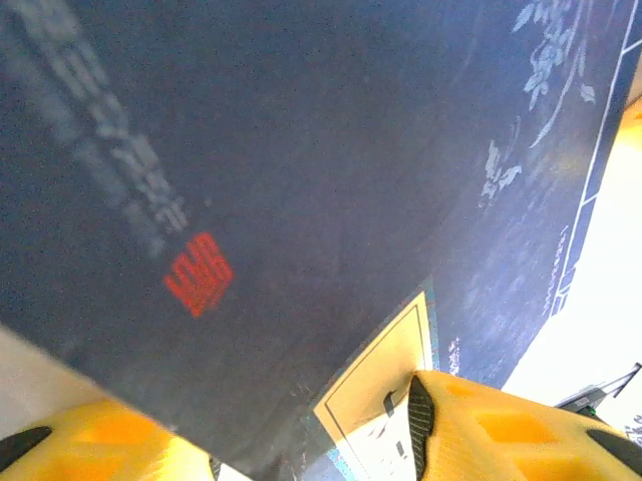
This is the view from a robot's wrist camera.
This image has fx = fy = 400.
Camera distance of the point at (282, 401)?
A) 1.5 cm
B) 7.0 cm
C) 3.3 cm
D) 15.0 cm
B) 7.0 cm
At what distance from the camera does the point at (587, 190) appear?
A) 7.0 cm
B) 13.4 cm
B) 13.4 cm
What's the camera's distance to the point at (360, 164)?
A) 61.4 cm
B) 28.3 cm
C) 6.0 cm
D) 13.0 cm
C) 6.0 cm
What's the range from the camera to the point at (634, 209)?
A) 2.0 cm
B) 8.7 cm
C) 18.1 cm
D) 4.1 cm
C) 18.1 cm
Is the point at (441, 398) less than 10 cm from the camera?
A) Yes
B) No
A) Yes
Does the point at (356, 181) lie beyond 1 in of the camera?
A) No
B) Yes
B) Yes
